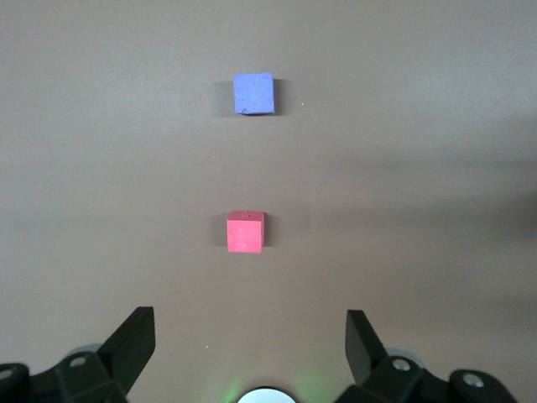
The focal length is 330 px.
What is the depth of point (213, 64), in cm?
55.7
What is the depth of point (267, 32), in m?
0.541
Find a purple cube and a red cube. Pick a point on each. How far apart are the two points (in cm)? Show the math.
Purple cube: pixel (253, 92), depth ≈ 51.1 cm
Red cube: pixel (246, 232), depth ≈ 56.8 cm
Difference in the image plane ≈ 22.4 cm
Depth difference = 56.8 - 51.1 = 5.7 cm
Distance = √(difference in the image plane² + depth difference²) = √(22.4² + 5.7²) = 23.1 cm
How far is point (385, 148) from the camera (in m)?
0.577
